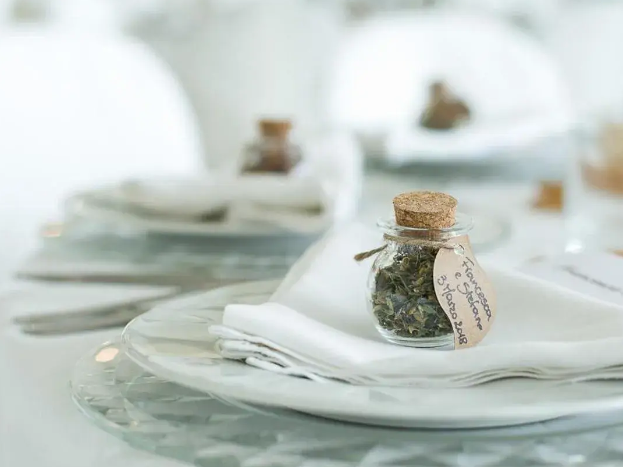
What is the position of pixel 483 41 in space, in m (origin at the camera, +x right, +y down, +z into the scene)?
(0.32, -0.36, 2.14)

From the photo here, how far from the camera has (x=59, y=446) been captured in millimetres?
490

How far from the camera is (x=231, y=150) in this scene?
2.75 m

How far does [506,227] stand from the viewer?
858 millimetres

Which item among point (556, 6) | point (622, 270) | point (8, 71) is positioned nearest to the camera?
point (622, 270)

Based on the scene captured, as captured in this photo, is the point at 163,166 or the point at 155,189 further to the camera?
the point at 163,166

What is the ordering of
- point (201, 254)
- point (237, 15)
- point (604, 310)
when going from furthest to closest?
point (237, 15) → point (201, 254) → point (604, 310)

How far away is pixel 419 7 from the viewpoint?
438 cm

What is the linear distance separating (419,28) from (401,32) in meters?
0.04

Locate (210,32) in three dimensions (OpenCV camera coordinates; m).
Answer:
(-0.25, -0.50, 2.86)

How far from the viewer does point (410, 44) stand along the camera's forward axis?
2.12 metres

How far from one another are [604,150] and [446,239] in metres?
0.44

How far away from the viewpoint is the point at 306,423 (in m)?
0.47

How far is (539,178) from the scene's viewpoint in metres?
1.21

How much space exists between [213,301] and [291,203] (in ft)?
0.95

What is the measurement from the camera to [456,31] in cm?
215

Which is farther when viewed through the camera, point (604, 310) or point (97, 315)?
point (97, 315)

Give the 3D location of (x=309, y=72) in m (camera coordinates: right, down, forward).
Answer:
(0.00, -0.41, 2.96)

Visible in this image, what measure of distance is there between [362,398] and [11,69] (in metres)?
1.14

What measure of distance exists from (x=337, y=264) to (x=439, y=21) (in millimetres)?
1607

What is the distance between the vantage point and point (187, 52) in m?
2.86

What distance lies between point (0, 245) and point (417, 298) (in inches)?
36.7

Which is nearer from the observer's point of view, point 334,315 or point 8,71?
point 334,315
